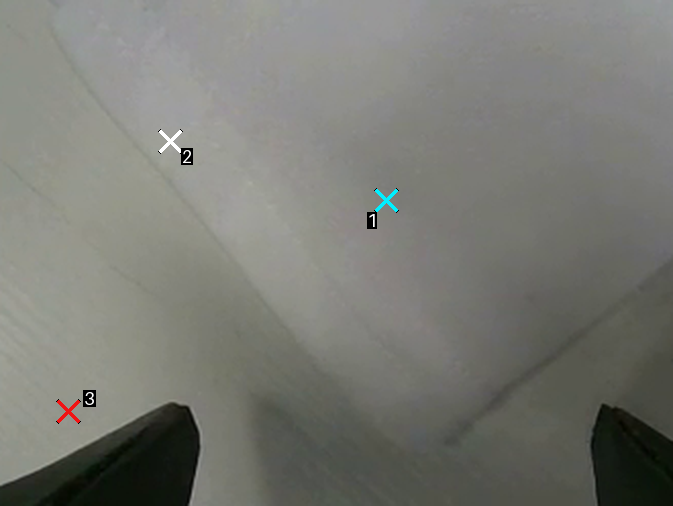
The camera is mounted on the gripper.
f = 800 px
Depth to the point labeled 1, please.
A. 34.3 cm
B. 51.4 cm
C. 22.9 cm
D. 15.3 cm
D
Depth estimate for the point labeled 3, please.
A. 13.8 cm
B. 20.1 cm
B
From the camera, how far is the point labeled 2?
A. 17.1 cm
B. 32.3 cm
A
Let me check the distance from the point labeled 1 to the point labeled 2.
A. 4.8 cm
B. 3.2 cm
A
